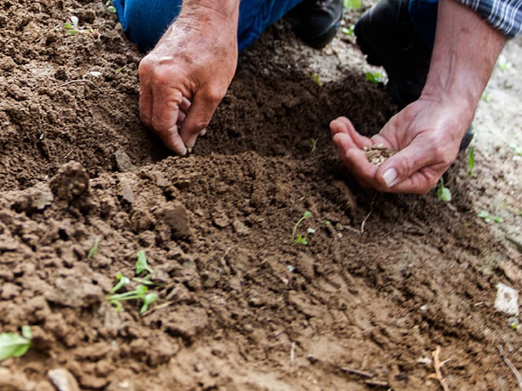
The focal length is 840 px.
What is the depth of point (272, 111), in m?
1.017
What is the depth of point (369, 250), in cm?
85.6
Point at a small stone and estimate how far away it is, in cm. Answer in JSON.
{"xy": [6, 381], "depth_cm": 64.4}
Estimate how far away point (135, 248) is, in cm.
75.9
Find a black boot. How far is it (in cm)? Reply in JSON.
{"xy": [397, 48], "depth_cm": 114.6}
